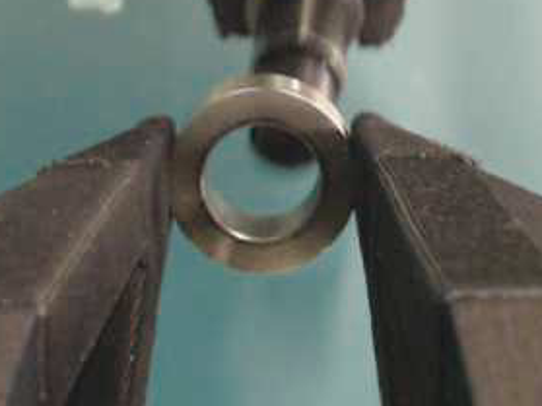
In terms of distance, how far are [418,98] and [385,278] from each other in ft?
0.51

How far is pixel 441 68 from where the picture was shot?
29.0 cm

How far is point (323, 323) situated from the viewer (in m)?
0.27

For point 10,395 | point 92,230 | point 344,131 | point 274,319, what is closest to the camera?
point 10,395

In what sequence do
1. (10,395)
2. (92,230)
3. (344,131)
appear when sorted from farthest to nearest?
(344,131) → (92,230) → (10,395)

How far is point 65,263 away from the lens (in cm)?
10.7

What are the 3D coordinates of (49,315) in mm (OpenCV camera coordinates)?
(-17, 9, 99)

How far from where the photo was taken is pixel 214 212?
15.8 cm

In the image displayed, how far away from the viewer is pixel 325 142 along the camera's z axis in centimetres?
15.0

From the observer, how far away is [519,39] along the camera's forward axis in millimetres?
296

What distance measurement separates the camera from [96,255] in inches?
4.61

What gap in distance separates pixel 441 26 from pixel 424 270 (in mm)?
197

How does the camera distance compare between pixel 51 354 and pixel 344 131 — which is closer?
pixel 51 354

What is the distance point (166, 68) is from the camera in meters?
0.28

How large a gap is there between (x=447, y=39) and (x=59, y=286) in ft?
0.67

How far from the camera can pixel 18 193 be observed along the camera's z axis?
0.13 meters

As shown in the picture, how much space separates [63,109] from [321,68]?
13.2 centimetres

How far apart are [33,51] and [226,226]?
13.5 cm

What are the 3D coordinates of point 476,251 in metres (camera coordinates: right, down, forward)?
(0.018, 0.004, 0.108)

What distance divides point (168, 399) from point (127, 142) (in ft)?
0.38

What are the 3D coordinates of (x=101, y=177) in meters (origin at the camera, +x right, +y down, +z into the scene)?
(-0.018, -0.003, 0.131)

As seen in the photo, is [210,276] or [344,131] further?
[210,276]

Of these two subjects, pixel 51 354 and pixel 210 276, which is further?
pixel 210 276
